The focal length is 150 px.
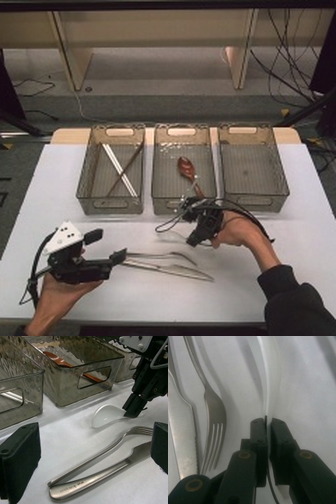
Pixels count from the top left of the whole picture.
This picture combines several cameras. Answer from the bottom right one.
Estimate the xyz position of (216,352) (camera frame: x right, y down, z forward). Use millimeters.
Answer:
(-29, -55, 124)

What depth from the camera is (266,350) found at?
8.3 cm

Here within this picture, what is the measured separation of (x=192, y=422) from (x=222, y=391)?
37mm

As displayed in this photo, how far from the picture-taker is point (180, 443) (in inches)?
5.16

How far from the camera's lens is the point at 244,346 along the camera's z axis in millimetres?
120

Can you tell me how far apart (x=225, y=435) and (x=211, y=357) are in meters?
0.065

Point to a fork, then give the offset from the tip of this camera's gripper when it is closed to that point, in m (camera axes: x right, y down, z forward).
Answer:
(210, 406), offset (-0.044, -0.018, 0.013)

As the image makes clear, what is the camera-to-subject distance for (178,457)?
0.432 feet

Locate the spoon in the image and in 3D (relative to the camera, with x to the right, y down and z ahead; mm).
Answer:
(266,378), at (8, -23, 85)

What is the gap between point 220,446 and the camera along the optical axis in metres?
0.125

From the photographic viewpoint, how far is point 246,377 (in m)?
0.120

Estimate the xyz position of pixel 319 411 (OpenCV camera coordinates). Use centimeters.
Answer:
(5.0, -0.7, 11.2)

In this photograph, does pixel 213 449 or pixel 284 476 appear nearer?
pixel 284 476

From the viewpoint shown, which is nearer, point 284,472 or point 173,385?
point 284,472

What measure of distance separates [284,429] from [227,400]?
0.060 meters

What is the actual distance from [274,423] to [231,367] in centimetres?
6.3

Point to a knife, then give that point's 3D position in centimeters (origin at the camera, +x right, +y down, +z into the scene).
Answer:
(177, 406), at (-6.4, -1.2, 13.1)

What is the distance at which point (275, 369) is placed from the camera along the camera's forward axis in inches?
3.26

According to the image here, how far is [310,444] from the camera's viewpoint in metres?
0.113
